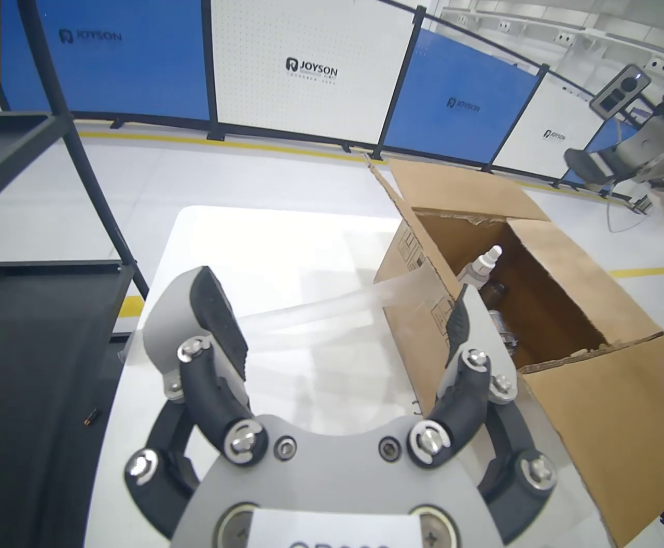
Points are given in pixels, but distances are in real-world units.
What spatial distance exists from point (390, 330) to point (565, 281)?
0.817 ft

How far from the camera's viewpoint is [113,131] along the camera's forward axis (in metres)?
1.879

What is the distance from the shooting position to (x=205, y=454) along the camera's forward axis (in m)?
0.241

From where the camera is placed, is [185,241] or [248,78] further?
[248,78]

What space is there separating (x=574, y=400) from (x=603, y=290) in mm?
237

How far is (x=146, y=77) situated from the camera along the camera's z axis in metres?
1.739

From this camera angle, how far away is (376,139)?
2.404 metres

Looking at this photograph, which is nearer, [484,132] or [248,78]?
[248,78]

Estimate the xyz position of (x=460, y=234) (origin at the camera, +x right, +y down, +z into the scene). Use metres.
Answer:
(0.202, -0.064, 0.404)

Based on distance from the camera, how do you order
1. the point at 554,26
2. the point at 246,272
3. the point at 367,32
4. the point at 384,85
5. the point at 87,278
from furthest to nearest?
1. the point at 554,26
2. the point at 384,85
3. the point at 367,32
4. the point at 87,278
5. the point at 246,272

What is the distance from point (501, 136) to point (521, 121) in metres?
0.221

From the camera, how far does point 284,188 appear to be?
71.11 inches

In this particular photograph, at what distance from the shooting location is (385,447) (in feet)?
0.197

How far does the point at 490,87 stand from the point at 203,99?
8.386 feet

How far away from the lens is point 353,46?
1.834 metres

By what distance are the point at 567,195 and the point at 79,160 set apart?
15.000 feet

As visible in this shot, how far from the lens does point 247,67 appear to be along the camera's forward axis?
1.826 metres

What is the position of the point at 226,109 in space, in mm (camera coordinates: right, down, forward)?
(-926, -1376, 2007)

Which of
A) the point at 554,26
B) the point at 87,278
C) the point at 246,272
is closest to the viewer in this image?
the point at 246,272

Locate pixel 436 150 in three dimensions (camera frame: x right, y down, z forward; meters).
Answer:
(1.047, -1.312, 2.594)

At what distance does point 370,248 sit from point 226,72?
2.193 m

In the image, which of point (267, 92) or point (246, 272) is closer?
point (246, 272)

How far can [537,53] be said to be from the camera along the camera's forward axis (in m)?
3.083
